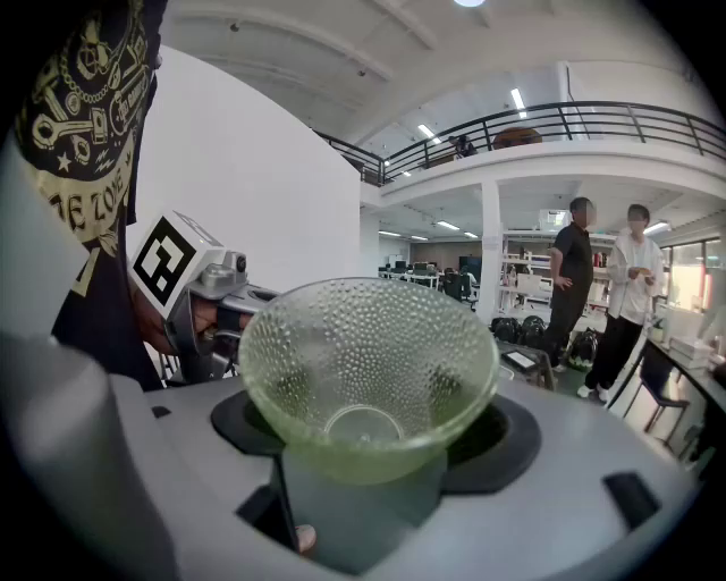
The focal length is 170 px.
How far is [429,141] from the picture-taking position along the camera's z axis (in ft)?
9.209

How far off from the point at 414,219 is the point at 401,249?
141.6cm

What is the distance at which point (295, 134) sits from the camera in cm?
114.2

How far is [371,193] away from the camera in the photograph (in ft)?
11.998

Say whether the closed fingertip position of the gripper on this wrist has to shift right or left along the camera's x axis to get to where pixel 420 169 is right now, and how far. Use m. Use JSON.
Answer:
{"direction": "right", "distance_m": 1.189}

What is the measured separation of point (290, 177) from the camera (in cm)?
120.8

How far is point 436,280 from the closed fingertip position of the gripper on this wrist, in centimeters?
695.4

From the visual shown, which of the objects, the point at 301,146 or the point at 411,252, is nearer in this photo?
the point at 301,146

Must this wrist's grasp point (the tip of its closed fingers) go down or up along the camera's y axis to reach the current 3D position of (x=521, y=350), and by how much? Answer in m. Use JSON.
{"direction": "down", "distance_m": 0.264}

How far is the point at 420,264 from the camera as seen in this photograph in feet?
22.403

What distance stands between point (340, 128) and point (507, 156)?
179.23 inches

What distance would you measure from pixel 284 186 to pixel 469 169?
109.19 inches

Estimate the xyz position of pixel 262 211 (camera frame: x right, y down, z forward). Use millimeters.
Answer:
(-790, -567, 1110)

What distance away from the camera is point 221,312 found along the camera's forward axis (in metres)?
0.130

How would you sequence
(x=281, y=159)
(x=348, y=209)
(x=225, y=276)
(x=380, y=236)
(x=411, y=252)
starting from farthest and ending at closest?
(x=411, y=252) → (x=380, y=236) → (x=348, y=209) → (x=281, y=159) → (x=225, y=276)

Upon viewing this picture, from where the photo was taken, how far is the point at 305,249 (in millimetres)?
1425

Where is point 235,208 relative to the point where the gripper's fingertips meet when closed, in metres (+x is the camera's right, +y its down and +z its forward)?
(-0.922, -0.606, 0.859)

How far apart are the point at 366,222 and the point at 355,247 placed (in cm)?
385.8

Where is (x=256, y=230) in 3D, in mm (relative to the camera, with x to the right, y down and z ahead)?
(-820, -416, 1107)

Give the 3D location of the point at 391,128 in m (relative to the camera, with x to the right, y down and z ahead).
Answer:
(0.742, -4.927, 4.194)

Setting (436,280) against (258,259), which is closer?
(258,259)

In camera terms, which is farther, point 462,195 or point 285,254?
point 462,195

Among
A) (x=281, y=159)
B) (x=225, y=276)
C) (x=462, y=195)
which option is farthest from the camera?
(x=462, y=195)

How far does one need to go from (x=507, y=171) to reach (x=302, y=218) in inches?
111.31

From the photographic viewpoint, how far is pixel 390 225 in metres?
6.007

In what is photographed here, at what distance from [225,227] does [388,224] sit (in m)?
5.661

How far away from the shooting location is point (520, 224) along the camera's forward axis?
160.73 inches
